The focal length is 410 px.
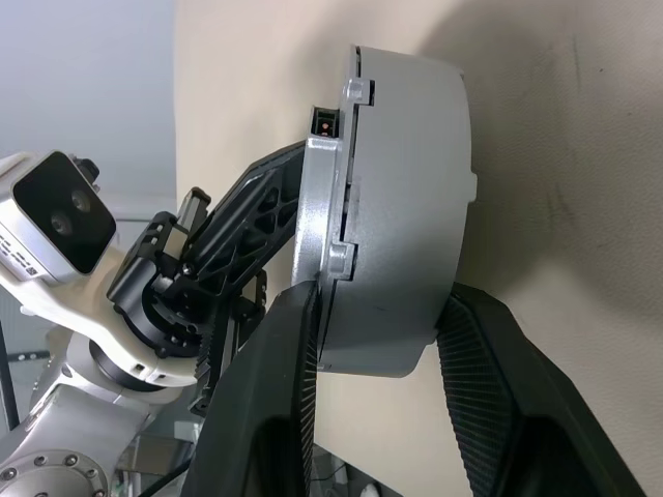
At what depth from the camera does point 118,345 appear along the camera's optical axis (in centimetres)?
15.6

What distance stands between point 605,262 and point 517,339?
4.5 cm

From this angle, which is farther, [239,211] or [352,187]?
[239,211]

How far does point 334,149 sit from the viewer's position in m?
0.09

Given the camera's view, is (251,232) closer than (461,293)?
No

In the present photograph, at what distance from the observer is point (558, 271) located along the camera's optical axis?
10.6 cm

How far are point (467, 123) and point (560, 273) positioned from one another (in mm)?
51

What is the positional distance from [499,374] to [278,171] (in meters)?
0.09

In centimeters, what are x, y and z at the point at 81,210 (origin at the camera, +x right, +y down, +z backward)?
(-9.4, -1.6, -15.7)

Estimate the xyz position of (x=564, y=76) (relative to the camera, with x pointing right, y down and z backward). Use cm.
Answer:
(6.1, -4.5, -10.3)

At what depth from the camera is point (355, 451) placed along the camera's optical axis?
0.652ft

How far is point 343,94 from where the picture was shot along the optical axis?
91 mm

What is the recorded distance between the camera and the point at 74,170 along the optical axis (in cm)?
16.0

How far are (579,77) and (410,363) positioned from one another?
8.1 centimetres

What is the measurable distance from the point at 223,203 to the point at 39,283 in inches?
2.74

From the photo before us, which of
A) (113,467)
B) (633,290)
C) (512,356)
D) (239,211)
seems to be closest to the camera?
(512,356)

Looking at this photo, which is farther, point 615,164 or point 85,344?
point 85,344

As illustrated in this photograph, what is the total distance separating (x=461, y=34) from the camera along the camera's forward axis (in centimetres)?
13.0

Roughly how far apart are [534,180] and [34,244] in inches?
6.18

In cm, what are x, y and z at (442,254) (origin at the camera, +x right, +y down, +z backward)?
(2.3, 0.1, -8.1)

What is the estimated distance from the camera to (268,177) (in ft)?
0.44

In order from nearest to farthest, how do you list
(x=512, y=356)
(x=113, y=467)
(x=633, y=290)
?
1. (x=512, y=356)
2. (x=633, y=290)
3. (x=113, y=467)

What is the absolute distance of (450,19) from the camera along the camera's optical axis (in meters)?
0.13
